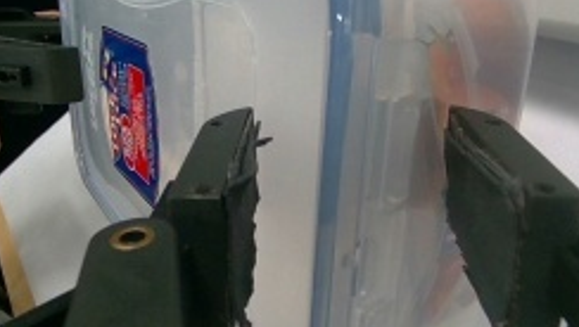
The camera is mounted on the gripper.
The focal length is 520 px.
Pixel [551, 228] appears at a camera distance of 70 mm.
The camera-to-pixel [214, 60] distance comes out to 139 mm.
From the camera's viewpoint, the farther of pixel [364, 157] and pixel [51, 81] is pixel [51, 81].
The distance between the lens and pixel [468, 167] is 86 mm.
